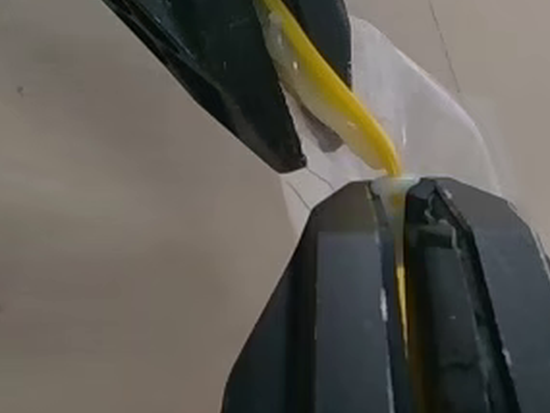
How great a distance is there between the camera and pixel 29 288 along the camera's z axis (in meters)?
0.17

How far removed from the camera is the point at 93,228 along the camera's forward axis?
184 millimetres

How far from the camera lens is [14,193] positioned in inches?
6.86

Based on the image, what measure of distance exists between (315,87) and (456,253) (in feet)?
0.16

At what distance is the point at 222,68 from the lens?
0.11 metres

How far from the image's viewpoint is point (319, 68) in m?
0.11

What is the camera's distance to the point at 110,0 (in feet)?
0.37

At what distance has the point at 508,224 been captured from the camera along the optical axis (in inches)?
3.00

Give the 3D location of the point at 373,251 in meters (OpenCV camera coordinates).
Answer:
(0.010, 0.004, 0.074)

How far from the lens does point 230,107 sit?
0.380 feet

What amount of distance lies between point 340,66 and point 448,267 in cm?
5.7

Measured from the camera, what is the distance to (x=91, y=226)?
184mm

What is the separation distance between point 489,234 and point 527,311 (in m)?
0.01

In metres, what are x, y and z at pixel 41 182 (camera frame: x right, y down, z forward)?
(-0.054, -0.006, 0.180)

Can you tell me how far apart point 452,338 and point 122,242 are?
0.13 meters

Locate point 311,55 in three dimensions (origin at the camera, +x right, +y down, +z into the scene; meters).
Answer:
(0.006, -0.023, 0.113)
